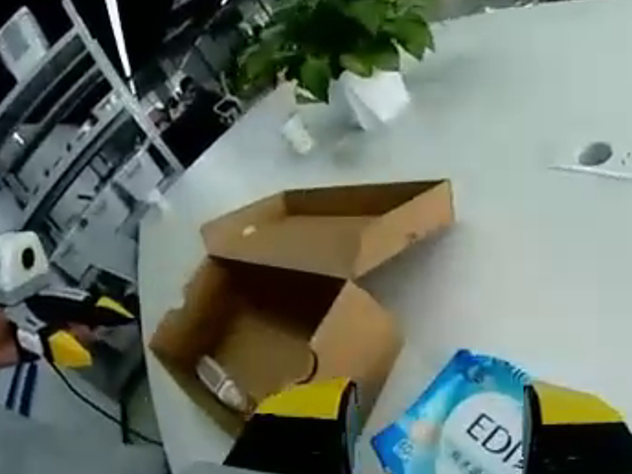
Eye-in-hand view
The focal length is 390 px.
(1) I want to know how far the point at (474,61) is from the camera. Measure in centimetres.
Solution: 68.2
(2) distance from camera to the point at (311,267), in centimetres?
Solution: 34.3
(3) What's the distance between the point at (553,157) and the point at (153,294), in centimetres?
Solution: 83.5
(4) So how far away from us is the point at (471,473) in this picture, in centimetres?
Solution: 19.1
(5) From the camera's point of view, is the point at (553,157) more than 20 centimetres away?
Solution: Yep
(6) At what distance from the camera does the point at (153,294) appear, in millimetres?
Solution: 844
